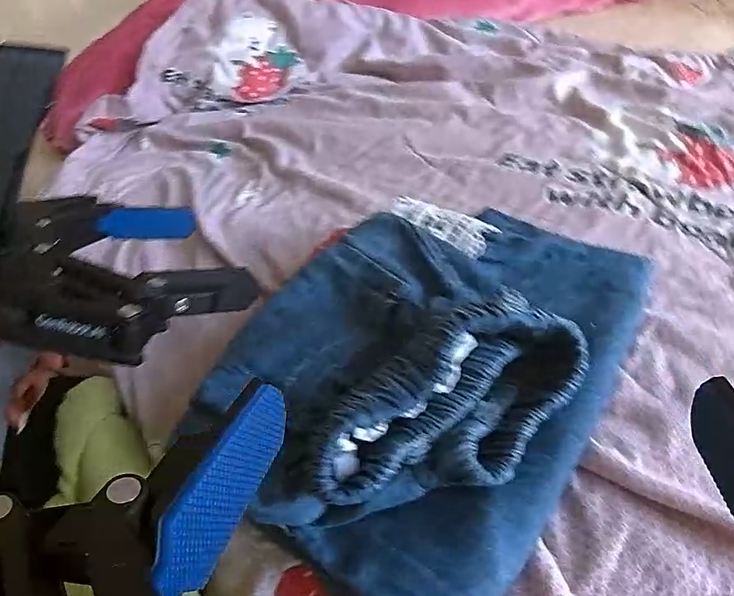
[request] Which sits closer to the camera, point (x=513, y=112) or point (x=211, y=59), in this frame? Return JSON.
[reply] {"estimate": "point (x=513, y=112)"}
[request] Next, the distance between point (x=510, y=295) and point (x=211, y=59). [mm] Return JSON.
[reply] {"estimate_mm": 633}
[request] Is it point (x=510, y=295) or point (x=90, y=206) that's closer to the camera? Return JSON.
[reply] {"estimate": "point (x=510, y=295)"}
